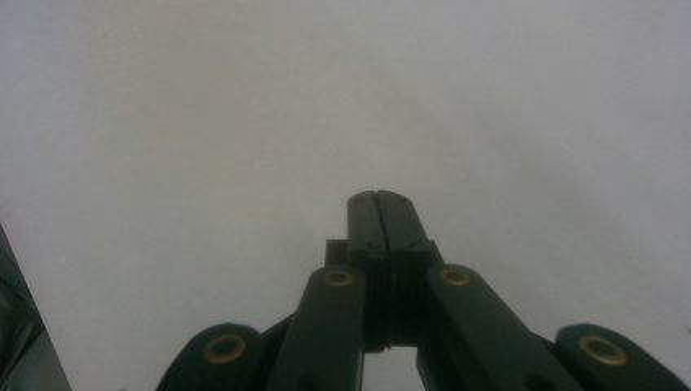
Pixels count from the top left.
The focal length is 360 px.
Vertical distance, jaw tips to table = 0.06 m
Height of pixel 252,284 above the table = 0.00 m
